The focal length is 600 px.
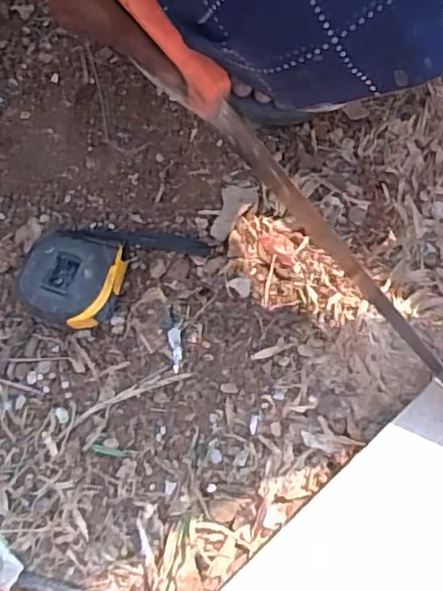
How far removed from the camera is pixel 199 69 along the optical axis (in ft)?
1.204

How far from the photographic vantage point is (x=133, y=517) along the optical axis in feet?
1.678

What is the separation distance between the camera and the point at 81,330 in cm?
51.9

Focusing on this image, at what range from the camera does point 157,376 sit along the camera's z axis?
0.524m

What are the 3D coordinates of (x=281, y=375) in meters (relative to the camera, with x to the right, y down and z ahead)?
(0.051, 0.065, 0.520)

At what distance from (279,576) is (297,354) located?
16.3 cm

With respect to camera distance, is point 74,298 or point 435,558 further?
point 74,298

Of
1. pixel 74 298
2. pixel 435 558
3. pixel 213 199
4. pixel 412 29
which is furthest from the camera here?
pixel 213 199

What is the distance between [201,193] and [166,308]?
0.356 feet

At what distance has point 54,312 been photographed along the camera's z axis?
1.603ft

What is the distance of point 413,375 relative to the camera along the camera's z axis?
51.8 centimetres

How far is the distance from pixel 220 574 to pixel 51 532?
5.43 inches

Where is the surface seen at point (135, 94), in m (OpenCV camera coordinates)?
(-0.081, -0.192, 0.557)

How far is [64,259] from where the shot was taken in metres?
0.494

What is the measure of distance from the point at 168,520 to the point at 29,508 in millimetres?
114

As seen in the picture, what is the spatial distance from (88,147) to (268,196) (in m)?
0.173

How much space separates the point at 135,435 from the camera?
522mm

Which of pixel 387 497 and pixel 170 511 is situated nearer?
pixel 387 497

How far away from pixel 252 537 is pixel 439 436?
0.166 meters

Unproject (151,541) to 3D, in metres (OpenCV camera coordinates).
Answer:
(-0.054, 0.190, 0.509)

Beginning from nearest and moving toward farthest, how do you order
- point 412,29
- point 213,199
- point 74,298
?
point 412,29 < point 74,298 < point 213,199

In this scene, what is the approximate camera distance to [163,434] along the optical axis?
1.707 feet
